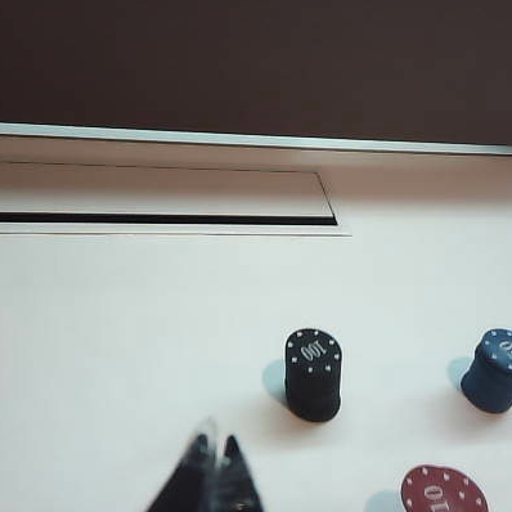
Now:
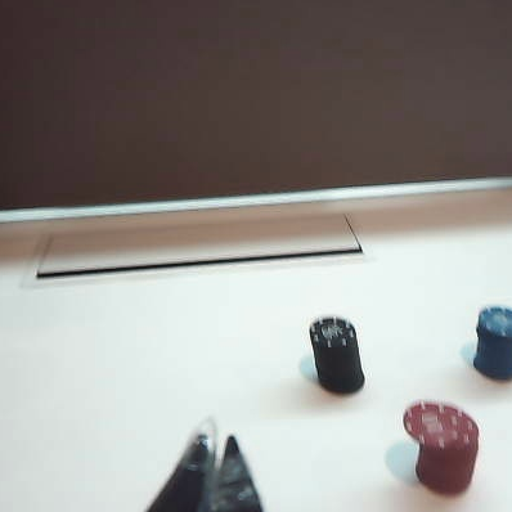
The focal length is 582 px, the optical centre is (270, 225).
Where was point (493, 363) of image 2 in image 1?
[489, 396]
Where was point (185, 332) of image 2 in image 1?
[122, 318]
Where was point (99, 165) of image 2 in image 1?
[18, 75]
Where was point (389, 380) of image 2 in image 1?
[368, 404]
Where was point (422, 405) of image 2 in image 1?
[424, 470]
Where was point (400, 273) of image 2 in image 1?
[379, 256]
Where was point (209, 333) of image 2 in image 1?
[151, 322]
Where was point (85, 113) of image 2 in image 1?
[2, 5]
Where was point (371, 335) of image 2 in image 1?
[347, 339]
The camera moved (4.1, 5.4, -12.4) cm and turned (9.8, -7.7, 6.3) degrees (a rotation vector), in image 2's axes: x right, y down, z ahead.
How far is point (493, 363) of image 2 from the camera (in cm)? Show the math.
Same point in image 1: (489, 396)
Lens distortion: small
With the camera's turn undone = (489, 396) rotated by (-9.8, 7.7, -6.3) degrees = (629, 493)
Parallax in x = 629 - 493 = 136 px
Pixels from centre = 629 - 270 = 359 px
Depth = (focal length · move right - pixels from centre · move ahead) / parallax = (582 · 4.1 - 359 · (-12.4)) / 136 = (2386.2 - (-4451.6)) / 136 = 6837.8 / 136 = 50.3 cm
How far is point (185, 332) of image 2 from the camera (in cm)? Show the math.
Same point in image 1: (122, 318)
Lens distortion: small
With the camera's turn undone = (122, 318) rotated by (-9.8, 7.7, -6.3) degrees = (215, 432)
Parallax in y = 432 - 332 = 100 px
Pixels from centre = 432 - 225 = 207 px
Depth = (focal length · move down - pixels from centre · move ahead) / parallax = (582 · 5.4 - 207 · (-12.4)) / 100 = (3142.8 - (-2566.8)) / 100 = 5709.6 / 100 = 57.1 cm
